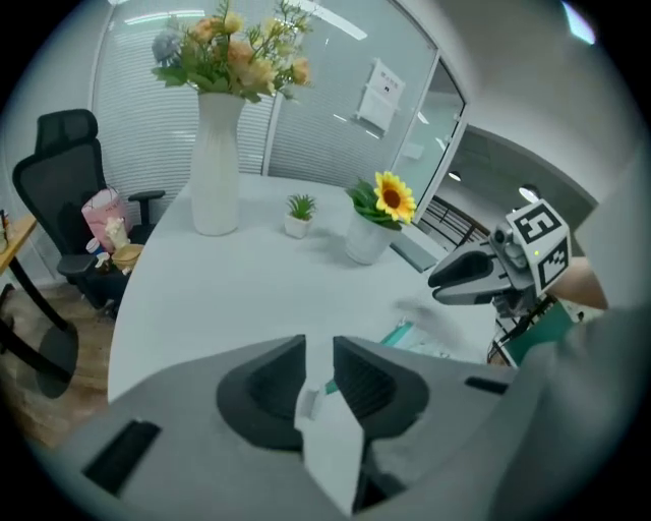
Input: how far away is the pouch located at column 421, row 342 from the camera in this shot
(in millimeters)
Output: 172 mm
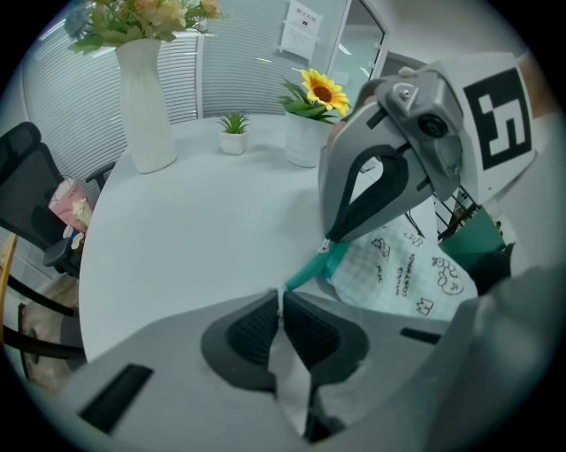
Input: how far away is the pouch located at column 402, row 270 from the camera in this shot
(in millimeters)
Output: 108 mm
